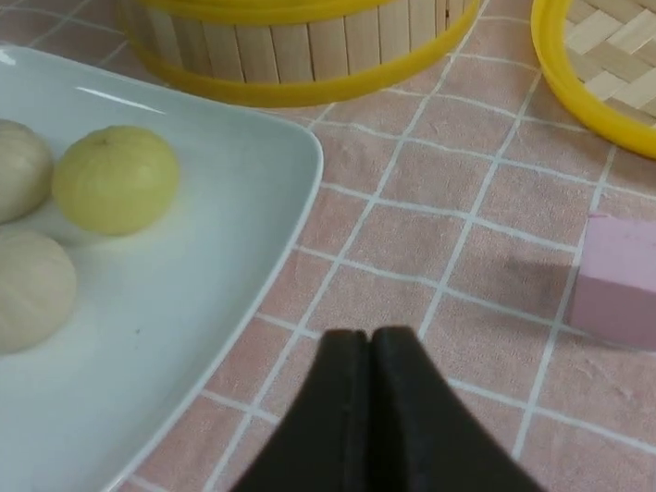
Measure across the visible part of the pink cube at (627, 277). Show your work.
True span ≈ 4.8 cm
Edges: (614, 342), (639, 221)
Apparent span = √((639 - 614)² + (342 - 221)²) = 124 px
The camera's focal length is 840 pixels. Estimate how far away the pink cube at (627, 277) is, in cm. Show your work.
Depth = focal length × true span / apparent span = 840 × 4.8 / 124 = 32.5 cm
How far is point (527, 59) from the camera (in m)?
0.46
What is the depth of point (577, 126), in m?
0.42
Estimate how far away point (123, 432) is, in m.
0.31
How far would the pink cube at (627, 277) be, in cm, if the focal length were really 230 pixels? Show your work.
Depth = focal length × true span / apparent span = 230 × 4.8 / 124 = 8.9 cm
